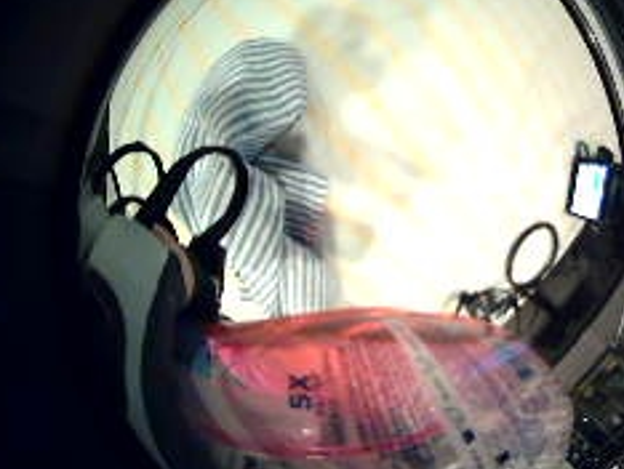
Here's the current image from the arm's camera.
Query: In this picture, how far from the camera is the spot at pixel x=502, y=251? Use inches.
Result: 10.4 inches
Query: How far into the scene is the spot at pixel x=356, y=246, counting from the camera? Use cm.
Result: 30.2 centimeters
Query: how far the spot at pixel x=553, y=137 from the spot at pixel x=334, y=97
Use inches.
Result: 14.6 inches
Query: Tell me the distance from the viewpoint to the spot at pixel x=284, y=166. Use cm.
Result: 26.7 centimeters
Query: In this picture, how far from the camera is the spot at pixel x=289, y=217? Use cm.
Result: 28.9 centimeters
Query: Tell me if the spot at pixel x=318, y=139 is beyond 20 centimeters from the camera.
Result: Yep
